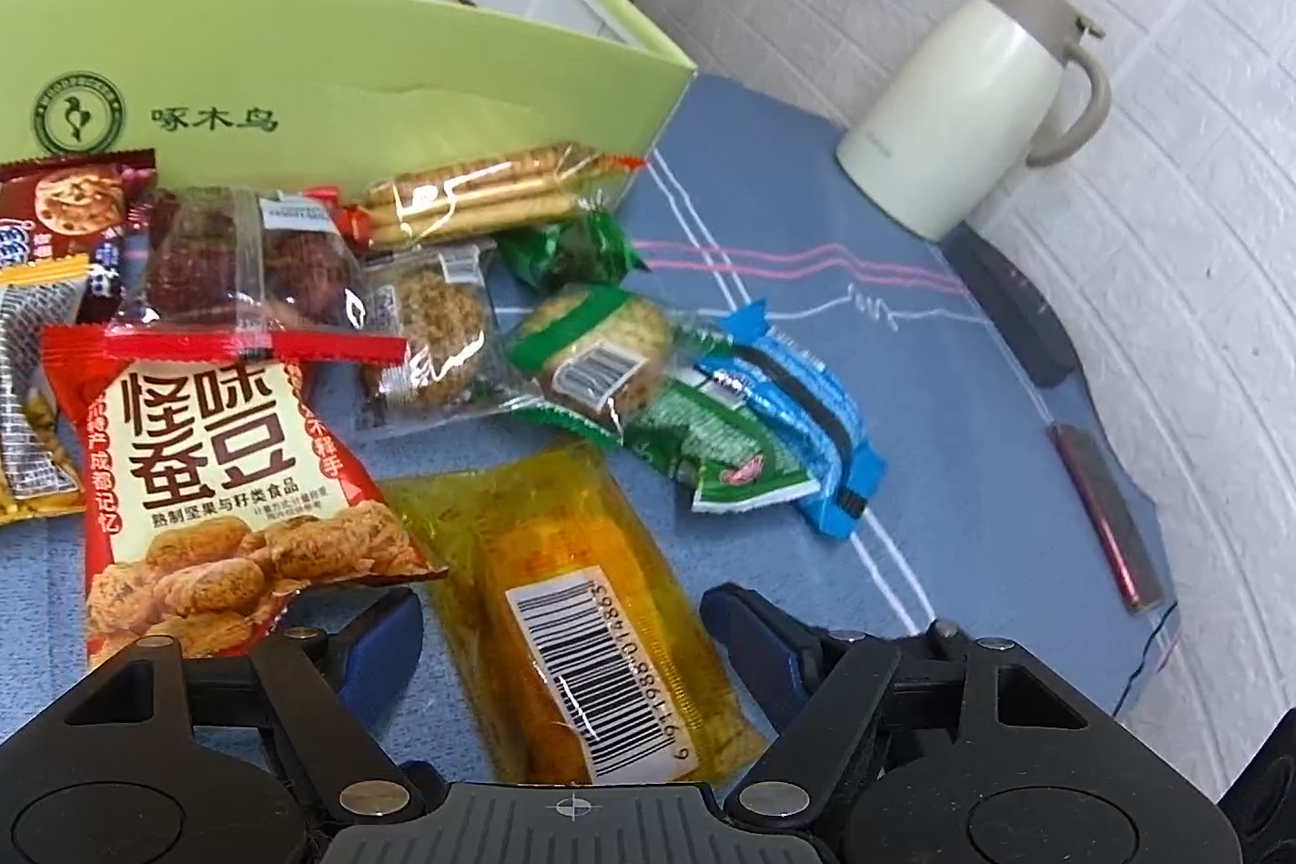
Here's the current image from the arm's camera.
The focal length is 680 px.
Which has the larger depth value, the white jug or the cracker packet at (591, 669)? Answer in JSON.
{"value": "white jug"}
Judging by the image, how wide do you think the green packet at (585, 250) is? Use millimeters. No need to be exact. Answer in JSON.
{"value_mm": 23}
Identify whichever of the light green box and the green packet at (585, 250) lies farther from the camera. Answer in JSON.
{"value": "green packet"}
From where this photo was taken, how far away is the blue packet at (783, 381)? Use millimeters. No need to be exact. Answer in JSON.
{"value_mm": 254}
